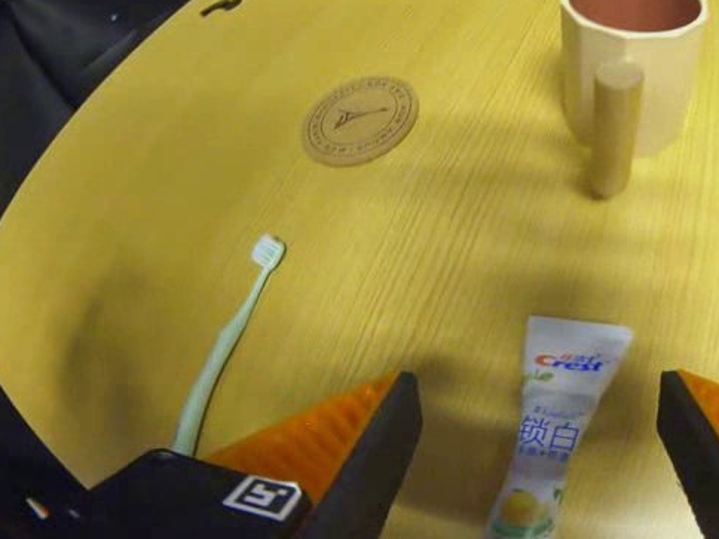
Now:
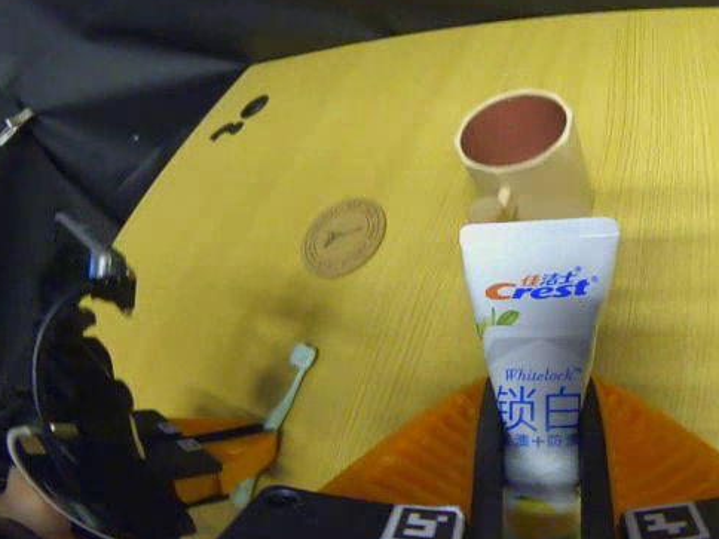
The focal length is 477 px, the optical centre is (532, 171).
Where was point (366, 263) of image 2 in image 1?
[388, 151]
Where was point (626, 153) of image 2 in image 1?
[709, 71]
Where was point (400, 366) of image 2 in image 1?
[429, 281]
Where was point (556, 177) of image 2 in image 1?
[677, 63]
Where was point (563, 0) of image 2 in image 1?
out of view
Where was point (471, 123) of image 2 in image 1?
out of view
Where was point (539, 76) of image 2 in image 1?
out of view
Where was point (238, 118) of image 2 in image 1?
out of view
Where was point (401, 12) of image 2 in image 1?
out of view
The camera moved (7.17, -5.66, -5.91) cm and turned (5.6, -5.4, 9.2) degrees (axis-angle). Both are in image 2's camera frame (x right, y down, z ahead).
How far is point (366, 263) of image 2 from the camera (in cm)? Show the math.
Match in image 1: (388, 151)
Lens distortion: too large to triangulate
Depth by eye ~ 36.6 cm
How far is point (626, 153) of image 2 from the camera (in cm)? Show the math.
Match in image 1: (709, 71)
Lens distortion: too large to triangulate
Depth by eye ~ 37.8 cm
